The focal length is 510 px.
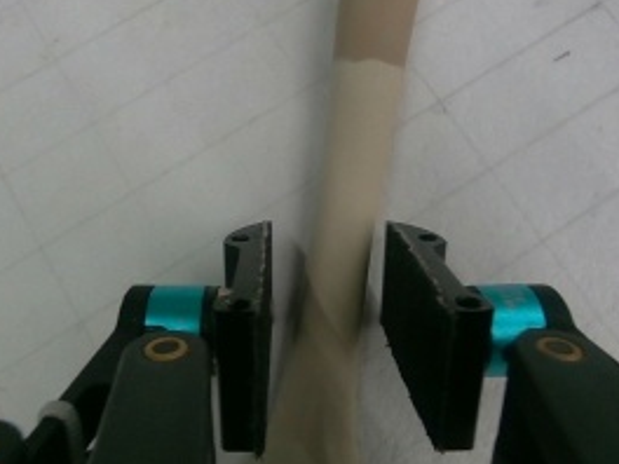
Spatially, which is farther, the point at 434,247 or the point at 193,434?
the point at 434,247

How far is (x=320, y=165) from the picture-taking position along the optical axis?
11.7cm

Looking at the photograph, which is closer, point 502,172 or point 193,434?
point 193,434

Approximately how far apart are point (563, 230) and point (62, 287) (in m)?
0.112

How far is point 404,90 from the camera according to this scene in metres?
0.122

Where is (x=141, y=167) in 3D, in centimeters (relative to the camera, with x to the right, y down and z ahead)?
(-3.9, -1.5, 11.6)

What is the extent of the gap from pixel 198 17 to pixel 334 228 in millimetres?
64

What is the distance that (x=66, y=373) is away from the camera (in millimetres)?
105

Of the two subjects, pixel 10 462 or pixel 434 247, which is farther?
pixel 434 247

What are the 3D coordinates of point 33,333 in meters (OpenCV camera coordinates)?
(-0.060, 0.022, 0.107)

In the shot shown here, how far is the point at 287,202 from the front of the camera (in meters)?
0.115

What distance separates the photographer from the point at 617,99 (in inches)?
4.88

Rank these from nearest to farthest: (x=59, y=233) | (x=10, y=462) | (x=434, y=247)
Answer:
(x=10, y=462), (x=434, y=247), (x=59, y=233)

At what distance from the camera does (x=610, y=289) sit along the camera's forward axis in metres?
0.114

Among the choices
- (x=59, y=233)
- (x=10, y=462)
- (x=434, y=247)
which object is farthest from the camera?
(x=59, y=233)

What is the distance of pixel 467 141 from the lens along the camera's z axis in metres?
0.120

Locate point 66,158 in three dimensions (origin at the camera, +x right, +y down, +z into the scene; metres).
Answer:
(-0.056, -0.017, 0.115)

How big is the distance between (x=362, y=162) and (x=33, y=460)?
0.084 metres

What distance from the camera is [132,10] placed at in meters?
0.124

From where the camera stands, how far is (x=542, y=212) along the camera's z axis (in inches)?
4.62

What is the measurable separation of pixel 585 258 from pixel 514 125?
0.034 m

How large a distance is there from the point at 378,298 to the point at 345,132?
0.131ft

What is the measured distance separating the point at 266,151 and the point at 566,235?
0.228 ft
